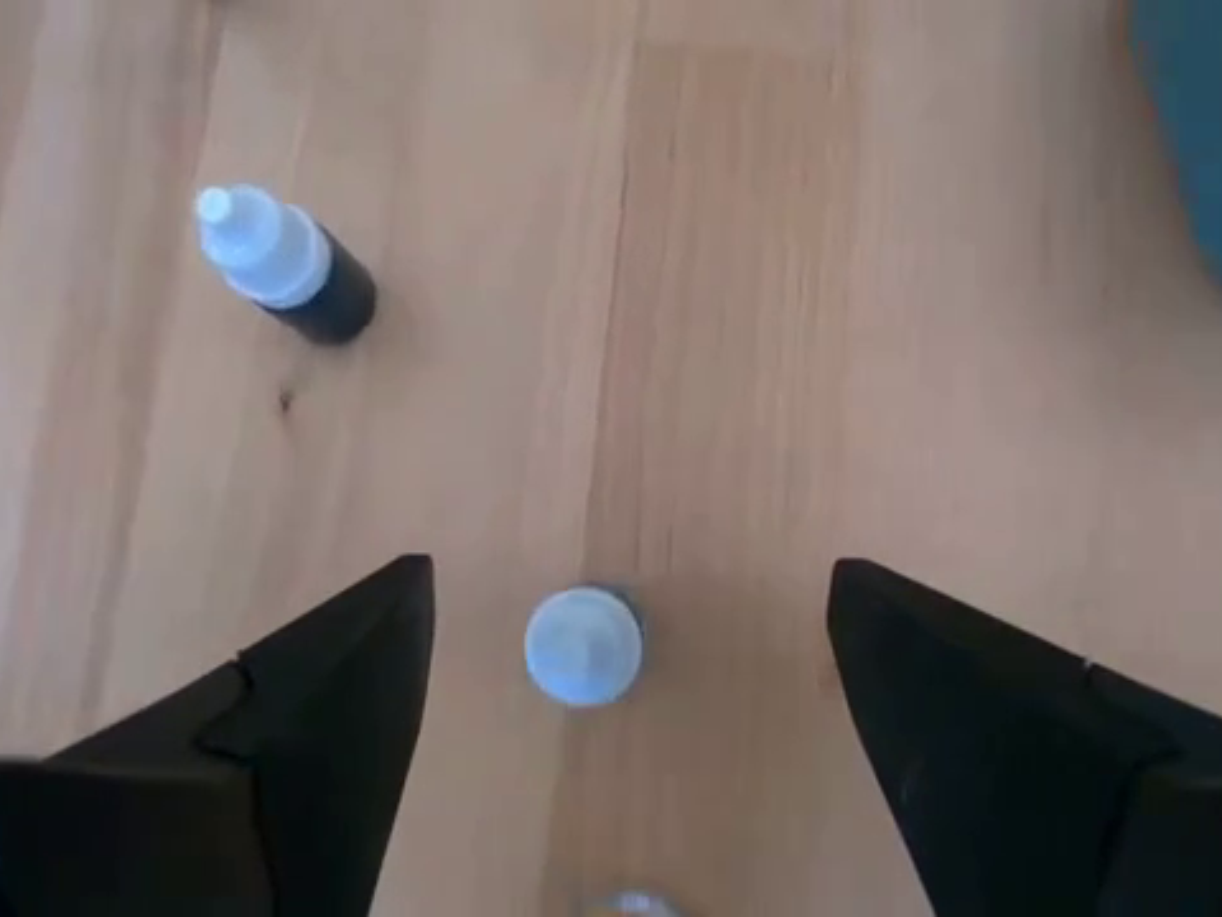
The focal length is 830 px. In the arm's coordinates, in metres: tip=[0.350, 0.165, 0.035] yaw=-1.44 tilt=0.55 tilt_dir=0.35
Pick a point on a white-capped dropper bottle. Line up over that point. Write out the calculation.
White-capped dropper bottle: at (579, 643)
Going straight down, the gripper lands at: (653, 597)
Offset right in the image: about -0.009 m
Offset up in the image: about -0.007 m
Image right, in the arm's axes = (cos(yaw), sin(yaw)) = (cos(-1.44), sin(-1.44)) = (0.130, -0.991)
Image up, in the arm's axes = (-sin(yaw), cos(yaw)) = (0.991, 0.130)
Move = offset right * image right + offset up * image up = -0.009 * (0.130, -0.991) + (-0.007) * (0.991, 0.130) = (-0.008, 0.008) m
Goal = tip + move = (0.350, 0.165) + (-0.008, 0.008) = (0.342, 0.173) m
Distance to move = sqrt((-0.008)^2 + 0.008^2) = 0.011 m
Already lined up (within 0.02 m)? 0.011 < 0.02, so yes
